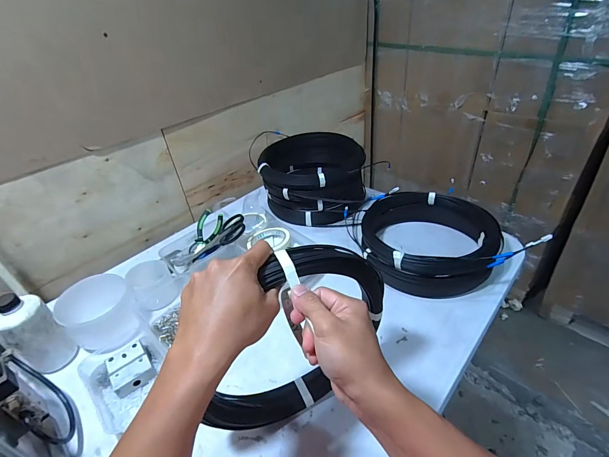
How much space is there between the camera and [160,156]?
35.99 inches

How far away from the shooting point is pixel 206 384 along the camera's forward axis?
26.1cm

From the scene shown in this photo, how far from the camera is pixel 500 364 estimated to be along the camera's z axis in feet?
4.002

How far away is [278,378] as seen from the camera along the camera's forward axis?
53.4cm

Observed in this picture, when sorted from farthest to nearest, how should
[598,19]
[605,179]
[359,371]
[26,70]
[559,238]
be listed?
1. [559,238]
2. [605,179]
3. [598,19]
4. [26,70]
5. [359,371]

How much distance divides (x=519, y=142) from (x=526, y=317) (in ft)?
2.492

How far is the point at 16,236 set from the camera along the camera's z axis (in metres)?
0.729

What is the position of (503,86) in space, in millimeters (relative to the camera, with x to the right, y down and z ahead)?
(676, -483, 1079)

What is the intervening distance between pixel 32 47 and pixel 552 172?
4.860ft

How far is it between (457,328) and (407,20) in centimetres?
114.2

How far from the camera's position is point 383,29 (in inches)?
50.25

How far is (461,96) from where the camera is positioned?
118.5cm

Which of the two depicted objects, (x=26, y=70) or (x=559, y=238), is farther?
(x=559, y=238)

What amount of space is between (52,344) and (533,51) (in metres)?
1.440

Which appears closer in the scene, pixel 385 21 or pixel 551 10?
pixel 551 10

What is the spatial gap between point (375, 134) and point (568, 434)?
1343 millimetres

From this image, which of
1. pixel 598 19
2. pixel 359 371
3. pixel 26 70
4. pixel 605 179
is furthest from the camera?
pixel 605 179

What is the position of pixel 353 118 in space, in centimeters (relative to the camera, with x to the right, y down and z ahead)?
(23.1, -52.2, 150.6)

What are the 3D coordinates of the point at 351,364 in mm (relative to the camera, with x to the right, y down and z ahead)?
(42, 121, 283)

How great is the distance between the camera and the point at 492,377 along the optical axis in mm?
1190

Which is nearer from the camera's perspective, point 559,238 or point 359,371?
point 359,371

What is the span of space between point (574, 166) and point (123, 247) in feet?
4.763

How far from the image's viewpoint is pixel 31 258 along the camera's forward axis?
76.6cm
